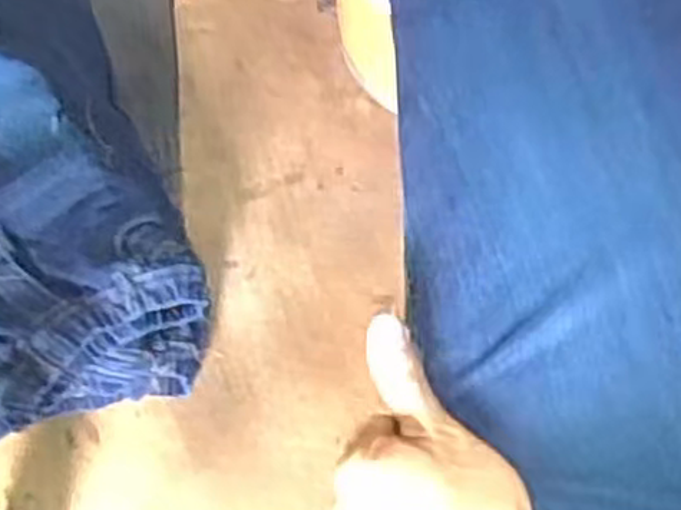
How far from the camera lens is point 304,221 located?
4.734 ft

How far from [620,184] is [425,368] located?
0.117 meters

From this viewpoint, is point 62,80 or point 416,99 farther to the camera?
point 62,80

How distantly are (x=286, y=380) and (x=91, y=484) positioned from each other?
293 millimetres

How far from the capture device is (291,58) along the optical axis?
5.081 ft

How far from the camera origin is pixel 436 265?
1.529 ft

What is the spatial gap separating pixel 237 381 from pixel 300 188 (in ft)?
0.958

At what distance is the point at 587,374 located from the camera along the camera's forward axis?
43.6cm

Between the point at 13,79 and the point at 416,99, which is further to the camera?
the point at 13,79

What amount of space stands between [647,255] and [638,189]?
2.9cm

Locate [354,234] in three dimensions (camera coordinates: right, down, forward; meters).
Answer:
(0.020, -0.028, 1.434)

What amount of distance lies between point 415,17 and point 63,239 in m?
0.838

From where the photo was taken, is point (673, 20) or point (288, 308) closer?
point (673, 20)

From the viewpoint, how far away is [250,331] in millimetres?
1385

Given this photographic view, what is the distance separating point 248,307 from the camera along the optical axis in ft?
4.592

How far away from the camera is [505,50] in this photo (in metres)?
0.480

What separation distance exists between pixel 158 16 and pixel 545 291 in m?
1.197

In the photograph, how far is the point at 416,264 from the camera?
472 mm

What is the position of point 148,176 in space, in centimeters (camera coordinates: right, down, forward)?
(-25.3, -10.2, 137.3)

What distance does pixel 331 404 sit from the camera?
1.351m

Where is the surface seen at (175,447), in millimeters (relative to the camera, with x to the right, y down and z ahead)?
(-216, 252, 1338)
